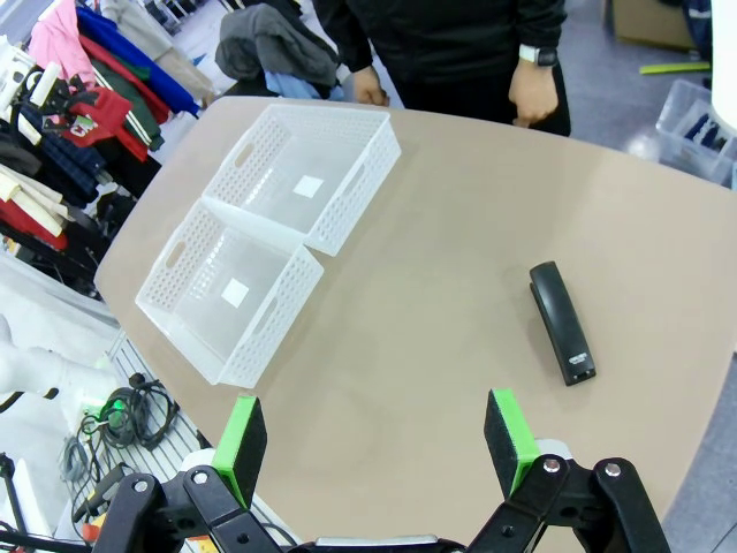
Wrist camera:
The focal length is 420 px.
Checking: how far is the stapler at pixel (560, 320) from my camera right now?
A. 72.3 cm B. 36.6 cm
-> B.
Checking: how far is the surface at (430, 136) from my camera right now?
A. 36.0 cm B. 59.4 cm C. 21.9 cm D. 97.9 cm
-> B.
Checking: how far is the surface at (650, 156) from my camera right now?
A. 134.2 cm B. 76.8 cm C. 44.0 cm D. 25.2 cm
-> A.
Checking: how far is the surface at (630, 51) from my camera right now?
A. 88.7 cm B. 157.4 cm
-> B.
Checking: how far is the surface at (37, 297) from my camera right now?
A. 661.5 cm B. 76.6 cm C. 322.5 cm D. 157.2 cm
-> D.
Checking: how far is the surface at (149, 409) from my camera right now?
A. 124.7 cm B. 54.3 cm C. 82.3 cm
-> C.
